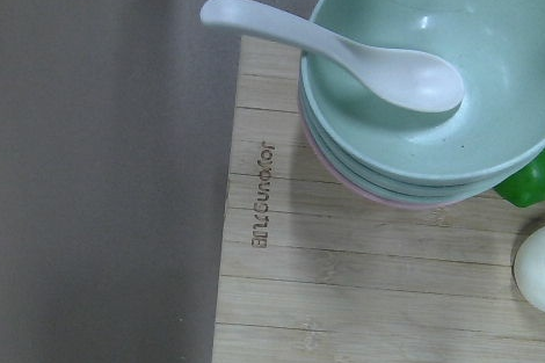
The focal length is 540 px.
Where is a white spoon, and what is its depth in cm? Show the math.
Location: (415, 80)
Edges: (200, 15), (462, 94)
Apparent size = √((462 − 200)² + (94 − 15)²) = 274 px
Physical size ≈ 15.0 cm
Distance = focal length × physical size ÷ apparent size = 540 × 15.0 ÷ 274 = 29.6 cm
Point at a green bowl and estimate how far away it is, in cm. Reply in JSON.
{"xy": [506, 20], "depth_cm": 28.8}
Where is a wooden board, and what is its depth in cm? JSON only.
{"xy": [364, 292], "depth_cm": 35.4}
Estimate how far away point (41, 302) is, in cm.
35.3
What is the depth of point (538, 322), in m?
0.360
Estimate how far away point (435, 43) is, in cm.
30.8
